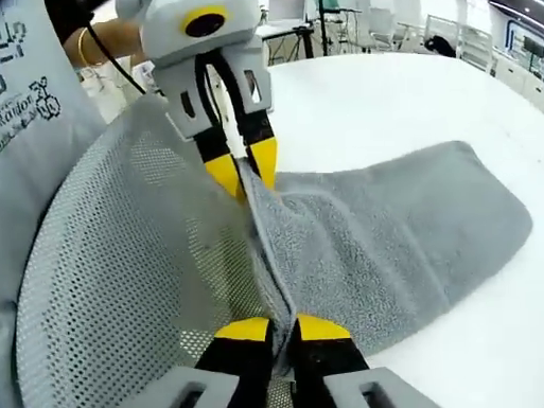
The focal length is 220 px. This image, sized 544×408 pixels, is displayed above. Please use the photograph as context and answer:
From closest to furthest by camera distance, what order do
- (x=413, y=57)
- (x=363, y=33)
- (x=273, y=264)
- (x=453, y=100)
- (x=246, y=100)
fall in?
(x=273, y=264) < (x=246, y=100) < (x=453, y=100) < (x=413, y=57) < (x=363, y=33)

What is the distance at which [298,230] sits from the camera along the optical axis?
6.16 inches

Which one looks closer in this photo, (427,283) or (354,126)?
(427,283)

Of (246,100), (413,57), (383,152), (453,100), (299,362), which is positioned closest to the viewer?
(299,362)

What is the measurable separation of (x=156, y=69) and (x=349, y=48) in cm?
342.4

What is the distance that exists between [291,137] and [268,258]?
0.252 m

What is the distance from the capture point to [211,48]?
12.6cm

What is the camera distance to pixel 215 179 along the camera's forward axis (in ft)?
0.536

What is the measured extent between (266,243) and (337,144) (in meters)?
0.225

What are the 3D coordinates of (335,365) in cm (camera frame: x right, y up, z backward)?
(2.2, -5.5, -6.1)

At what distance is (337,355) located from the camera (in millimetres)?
66

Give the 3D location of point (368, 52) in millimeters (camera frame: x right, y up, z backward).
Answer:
(1322, 2149, -2410)

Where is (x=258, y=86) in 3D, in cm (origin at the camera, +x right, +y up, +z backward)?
(-1.1, 8.8, -15.2)

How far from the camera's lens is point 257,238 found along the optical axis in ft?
0.462

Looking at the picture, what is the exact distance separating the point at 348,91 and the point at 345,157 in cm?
23.5

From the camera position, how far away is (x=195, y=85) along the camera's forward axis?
0.464ft

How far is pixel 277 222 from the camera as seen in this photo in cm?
15.5

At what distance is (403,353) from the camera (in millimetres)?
131

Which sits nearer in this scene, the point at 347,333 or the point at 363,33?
the point at 347,333

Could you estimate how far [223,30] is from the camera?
0.346ft

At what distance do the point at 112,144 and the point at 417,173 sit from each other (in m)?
0.308

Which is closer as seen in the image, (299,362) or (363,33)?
(299,362)
